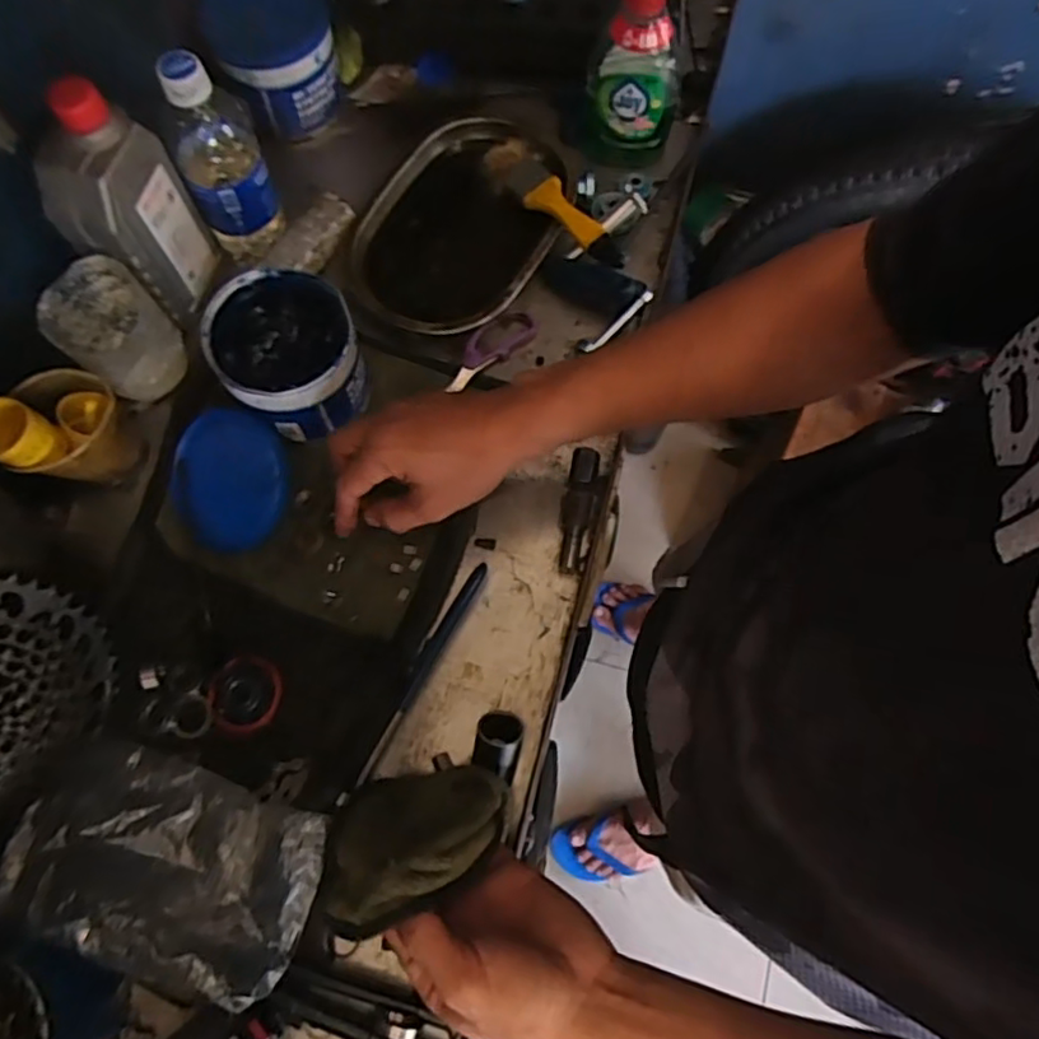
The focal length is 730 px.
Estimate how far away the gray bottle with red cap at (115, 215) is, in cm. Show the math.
Edges: (55, 80), (184, 328)
True span ≈ 19.9 cm
Span in the image = √((184 - 55)² + (328 - 80)²) = 280 px
Depth = focal length · true span / span in the image = 730 · 19.9 / 280 = 51.9 cm
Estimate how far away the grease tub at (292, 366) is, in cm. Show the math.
Edges: (290, 270), (290, 440)
True span ≈ 12.6 cm
Span in the image = 440 - 270 = 170 px
Depth = focal length · true span / span in the image = 730 · 12.6 / 170 = 54.1 cm
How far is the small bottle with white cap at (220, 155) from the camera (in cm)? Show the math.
Edges: (181, 49), (252, 258)
True span ≈ 16.9 cm
Span in the image = √((252 - 181)² + (258 - 49)²) = 221 px
Depth = focal length · true span / span in the image = 730 · 16.9 / 221 = 55.8 cm
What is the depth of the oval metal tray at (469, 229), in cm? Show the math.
Edges: (525, 132), (391, 325)
True span ≈ 20.1 cm
Span in the image = √((525 - 391)² + (325 - 132)²) = 235 px
Depth = focal length · true span / span in the image = 730 · 20.1 / 235 = 62.4 cm
